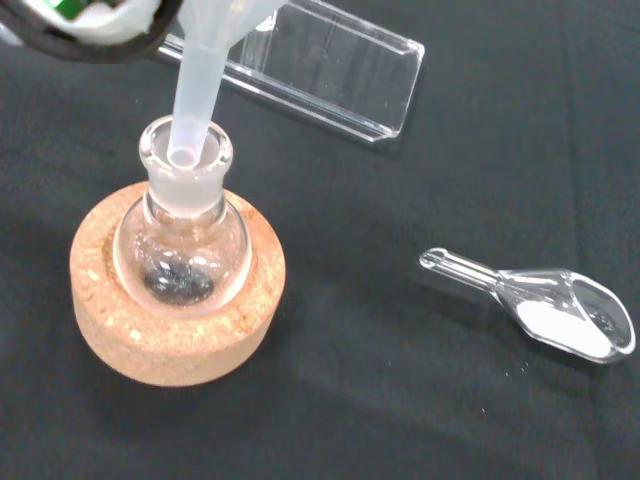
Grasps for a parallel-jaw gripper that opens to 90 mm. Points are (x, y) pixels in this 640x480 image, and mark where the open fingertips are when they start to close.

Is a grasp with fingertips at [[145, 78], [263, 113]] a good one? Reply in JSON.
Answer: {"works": false, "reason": "misses"}

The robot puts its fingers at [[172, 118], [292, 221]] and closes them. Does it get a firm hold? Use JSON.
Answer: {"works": true}

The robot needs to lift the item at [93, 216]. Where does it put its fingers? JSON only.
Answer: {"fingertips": [[69, 179], [281, 195]]}

